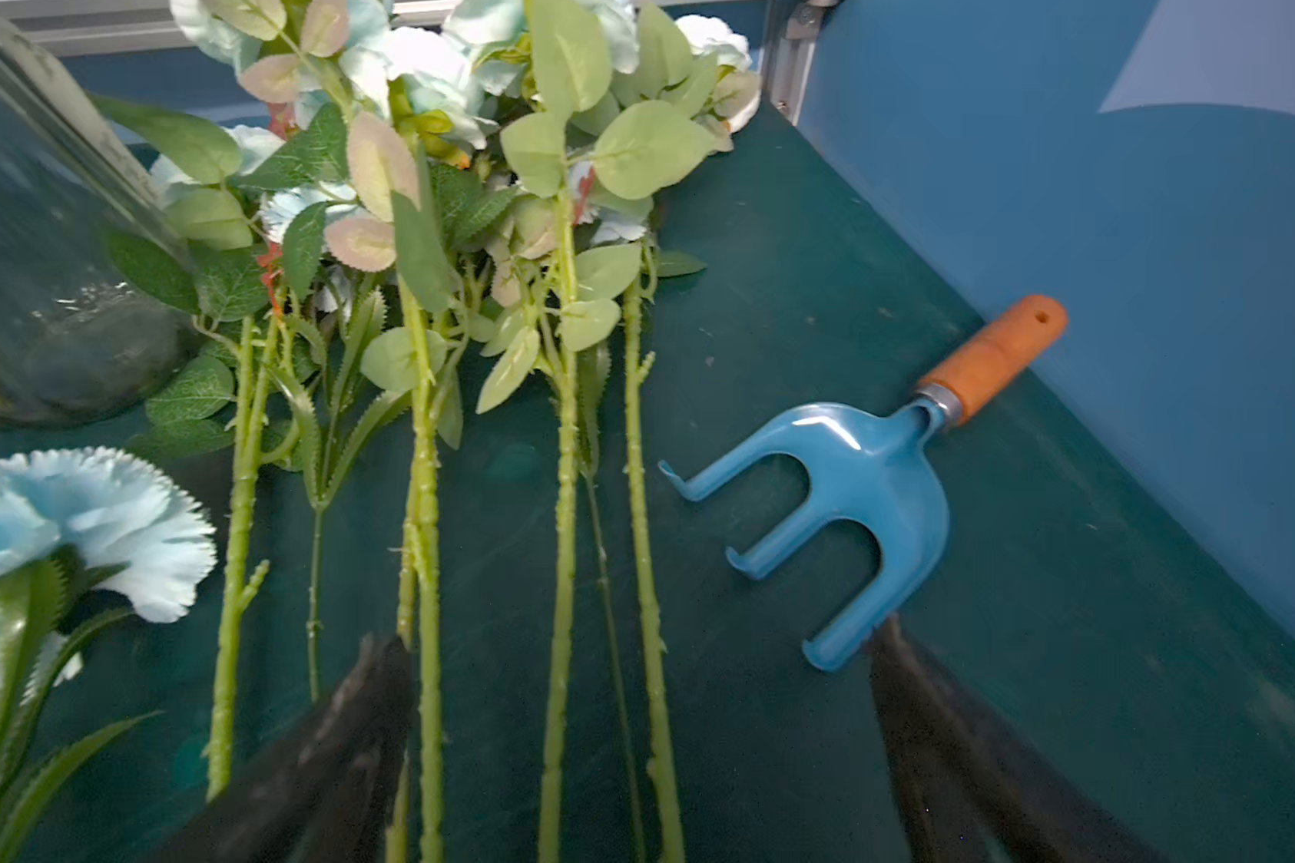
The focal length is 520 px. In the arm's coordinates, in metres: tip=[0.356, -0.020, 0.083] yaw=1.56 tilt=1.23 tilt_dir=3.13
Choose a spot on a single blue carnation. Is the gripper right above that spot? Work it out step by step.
Single blue carnation: pixel (42, 523)
Where the gripper would land: (625, 761)
Error right in the picture: about -0.160 m
Error up in the picture: about 0.039 m
Picture right, in the arm's axes = (cos(yaw), sin(yaw)) = (cos(1.56), sin(1.56)) = (0.011, 1.000)
Picture up, in the arm's axes = (-sin(yaw), cos(yaw)) = (-1.000, 0.011)
Move = error right * picture right + error up * picture up = -0.160 * (0.011, 1.000) + 0.039 * (-1.000, 0.011) = (-0.041, -0.160) m
Target = tip + move = (0.356, -0.020) + (-0.041, -0.160) = (0.315, -0.180) m
Length of the move = sqrt((-0.041)^2 + (-0.160)^2) = 0.165 m
Lined up (within 0.02 m)? 0.165 >= 0.02, so no
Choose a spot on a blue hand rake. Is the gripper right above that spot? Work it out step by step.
Blue hand rake: pixel (872, 484)
Where the gripper would land: (625, 761)
Error right in the picture: about 0.094 m
Error up in the picture: about 0.084 m
Picture right, in the arm's axes = (cos(yaw), sin(yaw)) = (cos(1.56), sin(1.56)) = (0.011, 1.000)
Picture up, in the arm's axes = (-sin(yaw), cos(yaw)) = (-1.000, 0.011)
Move = error right * picture right + error up * picture up = 0.094 * (0.011, 1.000) + 0.084 * (-1.000, 0.011) = (-0.083, 0.095) m
Target = tip + move = (0.356, -0.020) + (-0.083, 0.095) = (0.273, 0.075) m
Length of the move = sqrt((-0.083)^2 + 0.095^2) = 0.126 m
Lined up (within 0.02 m)? 0.126 >= 0.02, so no
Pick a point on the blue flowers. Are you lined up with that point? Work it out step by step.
Blue flowers: pixel (442, 84)
Where the gripper would land: (625, 761)
Error right in the picture: about -0.088 m
Error up in the picture: about 0.220 m
Picture right, in the arm's axes = (cos(yaw), sin(yaw)) = (cos(1.56), sin(1.56)) = (0.011, 1.000)
Picture up, in the arm's axes = (-sin(yaw), cos(yaw)) = (-1.000, 0.011)
Move = error right * picture right + error up * picture up = -0.088 * (0.011, 1.000) + 0.220 * (-1.000, 0.011) = (-0.221, -0.086) m
Target = tip + move = (0.356, -0.020) + (-0.221, -0.086) = (0.135, -0.106) m
Length of the move = sqrt((-0.221)^2 + (-0.086)^2) = 0.237 m
Lined up (within 0.02 m)? 0.237 >= 0.02, so no
